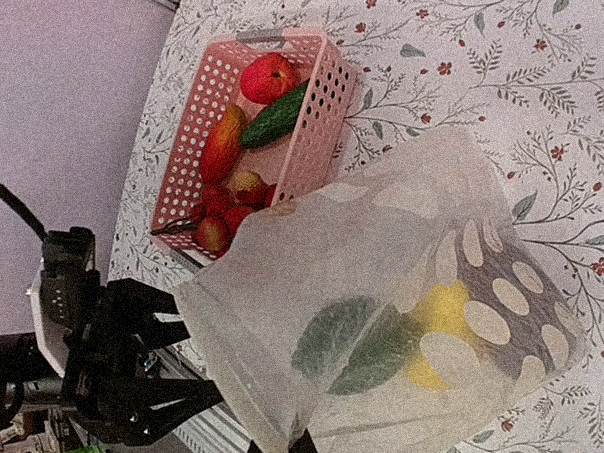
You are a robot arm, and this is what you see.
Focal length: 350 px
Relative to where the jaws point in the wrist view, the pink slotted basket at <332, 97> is 80 mm up.
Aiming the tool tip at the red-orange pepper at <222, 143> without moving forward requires 71 mm left and 17 mm up.
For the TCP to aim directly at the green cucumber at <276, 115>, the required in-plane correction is 1 mm left and 57 mm up.
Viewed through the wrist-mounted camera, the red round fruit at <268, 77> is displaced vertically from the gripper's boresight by 103 mm up.
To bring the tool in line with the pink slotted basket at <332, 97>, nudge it right.
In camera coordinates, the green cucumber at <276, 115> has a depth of 390 mm.
